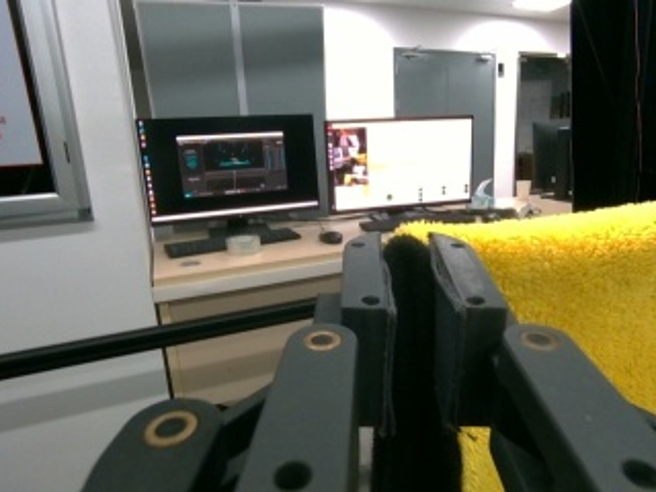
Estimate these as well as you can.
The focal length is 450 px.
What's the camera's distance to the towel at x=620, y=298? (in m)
about 0.12 meters
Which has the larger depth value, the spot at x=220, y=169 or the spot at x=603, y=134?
the spot at x=220, y=169
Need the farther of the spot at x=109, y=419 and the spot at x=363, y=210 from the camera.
the spot at x=363, y=210
